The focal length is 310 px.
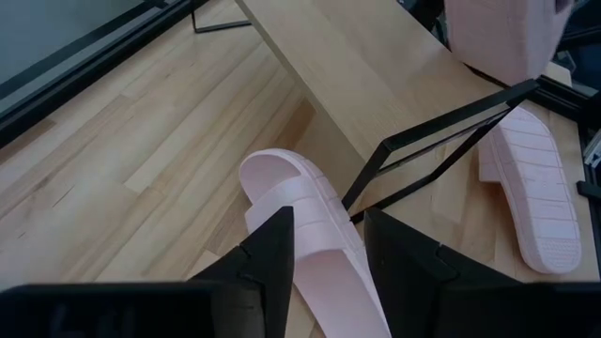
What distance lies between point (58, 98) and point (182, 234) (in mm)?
242

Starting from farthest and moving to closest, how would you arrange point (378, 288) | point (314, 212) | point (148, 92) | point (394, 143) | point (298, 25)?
point (148, 92) > point (298, 25) > point (314, 212) > point (394, 143) > point (378, 288)

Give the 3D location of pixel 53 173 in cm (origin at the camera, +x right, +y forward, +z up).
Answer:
(-27.9, 33.7, -0.2)

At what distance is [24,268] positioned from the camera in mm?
284

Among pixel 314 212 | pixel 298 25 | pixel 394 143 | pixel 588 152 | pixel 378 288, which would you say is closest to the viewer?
pixel 378 288

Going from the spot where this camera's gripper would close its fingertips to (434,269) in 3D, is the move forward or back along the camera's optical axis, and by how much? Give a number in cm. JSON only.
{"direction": "back", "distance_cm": 4.6}

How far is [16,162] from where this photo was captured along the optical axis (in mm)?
335

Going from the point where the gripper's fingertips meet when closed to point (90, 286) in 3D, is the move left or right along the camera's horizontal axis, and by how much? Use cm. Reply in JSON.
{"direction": "left", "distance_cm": 3.5}

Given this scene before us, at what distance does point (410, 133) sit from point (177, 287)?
20.7 cm

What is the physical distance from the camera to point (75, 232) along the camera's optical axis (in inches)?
12.21

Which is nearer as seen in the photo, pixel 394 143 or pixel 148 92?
pixel 394 143

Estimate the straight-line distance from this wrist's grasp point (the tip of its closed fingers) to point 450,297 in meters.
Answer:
0.056

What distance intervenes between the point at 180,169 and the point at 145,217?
0.070m

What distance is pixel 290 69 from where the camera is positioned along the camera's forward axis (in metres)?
0.289

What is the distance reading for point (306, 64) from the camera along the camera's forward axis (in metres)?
0.290

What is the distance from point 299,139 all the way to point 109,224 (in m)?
0.251

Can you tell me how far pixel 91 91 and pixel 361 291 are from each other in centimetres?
42.1

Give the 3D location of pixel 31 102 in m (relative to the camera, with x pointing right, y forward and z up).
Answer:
(-0.324, 0.360, 0.082)

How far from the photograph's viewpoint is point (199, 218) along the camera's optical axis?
0.345m

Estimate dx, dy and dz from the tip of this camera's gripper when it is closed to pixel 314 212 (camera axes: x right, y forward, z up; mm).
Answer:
(0, 156, -16)

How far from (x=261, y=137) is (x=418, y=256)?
1.207 ft

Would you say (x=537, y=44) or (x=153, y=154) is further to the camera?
(x=153, y=154)

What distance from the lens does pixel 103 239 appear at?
312mm

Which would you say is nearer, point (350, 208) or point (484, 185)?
point (350, 208)

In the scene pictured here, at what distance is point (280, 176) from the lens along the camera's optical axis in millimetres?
308

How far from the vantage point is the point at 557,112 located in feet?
1.941

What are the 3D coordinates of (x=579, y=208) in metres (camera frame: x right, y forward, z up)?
(0.433, 0.470, -0.058)
